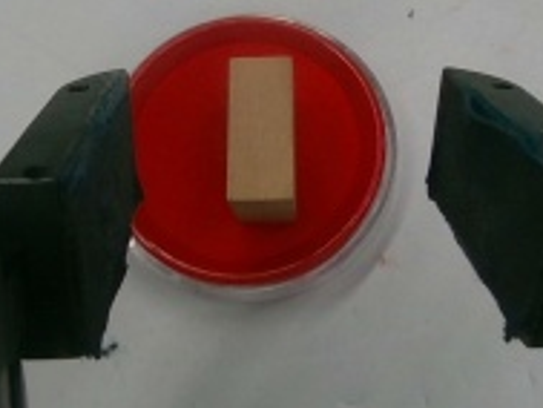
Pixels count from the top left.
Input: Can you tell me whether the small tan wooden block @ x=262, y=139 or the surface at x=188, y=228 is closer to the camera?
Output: The small tan wooden block @ x=262, y=139, I think.
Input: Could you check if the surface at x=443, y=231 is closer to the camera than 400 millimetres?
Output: Yes.
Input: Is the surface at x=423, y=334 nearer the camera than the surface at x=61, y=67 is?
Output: Yes.
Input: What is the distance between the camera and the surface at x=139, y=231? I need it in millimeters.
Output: Estimated at 161 millimetres.
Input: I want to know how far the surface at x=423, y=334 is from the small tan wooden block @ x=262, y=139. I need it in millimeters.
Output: My estimate is 68 millimetres.
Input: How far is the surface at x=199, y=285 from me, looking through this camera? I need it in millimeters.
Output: Approximately 160 millimetres.
